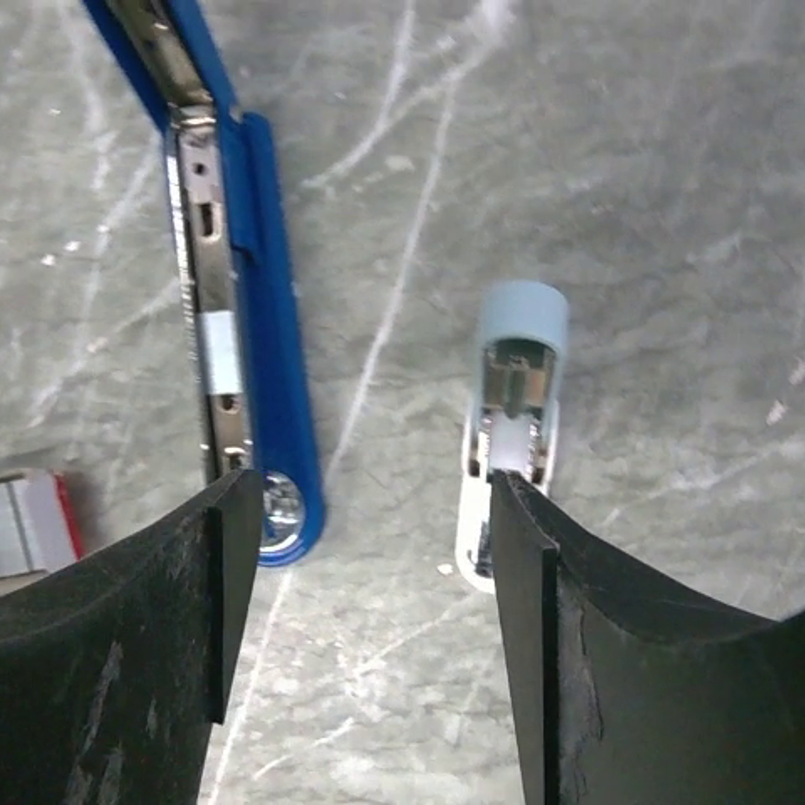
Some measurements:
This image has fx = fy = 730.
how far ahead along the gripper direction is the blue stapler
4.4 inches
Should the end effector go left or right so it's aligned with the blue stapler?
Left
